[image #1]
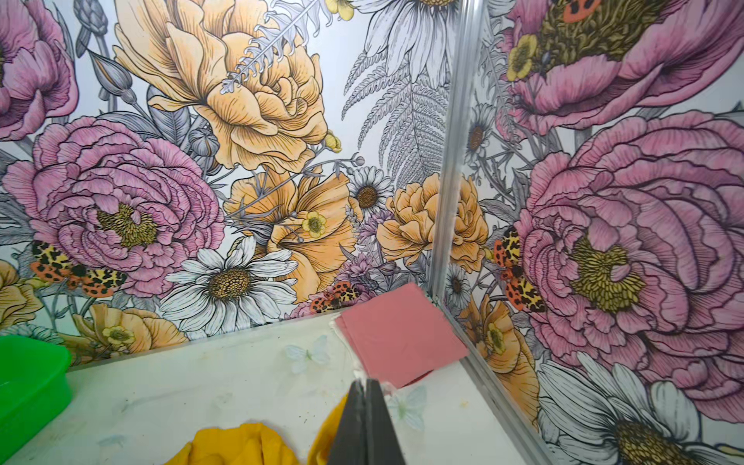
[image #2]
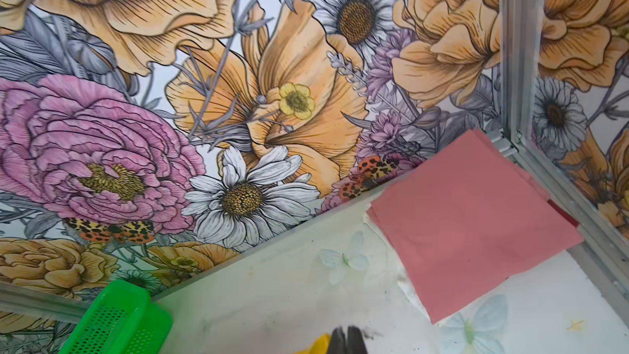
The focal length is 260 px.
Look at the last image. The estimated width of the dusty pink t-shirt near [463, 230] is 231mm.
